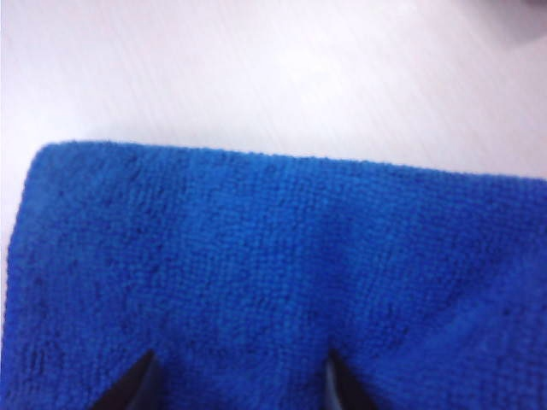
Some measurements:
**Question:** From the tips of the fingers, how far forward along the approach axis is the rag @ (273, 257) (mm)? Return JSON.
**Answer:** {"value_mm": 17}

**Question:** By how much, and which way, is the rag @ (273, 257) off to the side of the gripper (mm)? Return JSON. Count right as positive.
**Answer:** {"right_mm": 7}

